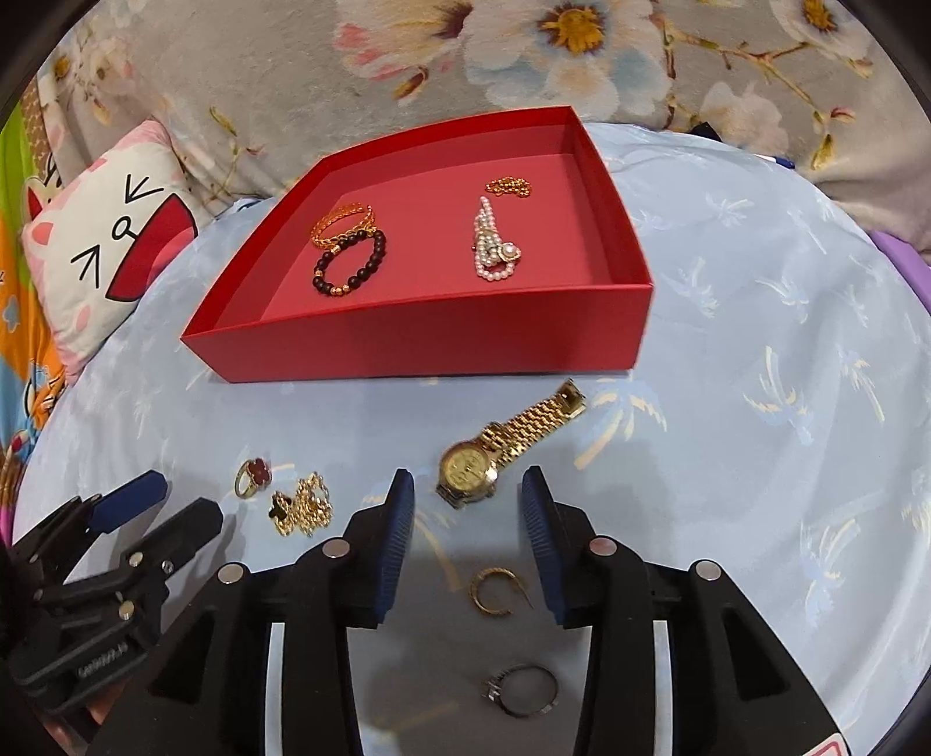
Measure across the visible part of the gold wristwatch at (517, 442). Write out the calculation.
Real span ≈ 6.8 cm
Edge pixels: (437, 491), (584, 403)
Span in the image = √((584 − 437)² + (491 − 403)²) = 171 px
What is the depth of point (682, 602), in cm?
6.1
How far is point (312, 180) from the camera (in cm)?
27.2
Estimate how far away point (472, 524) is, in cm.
12.5
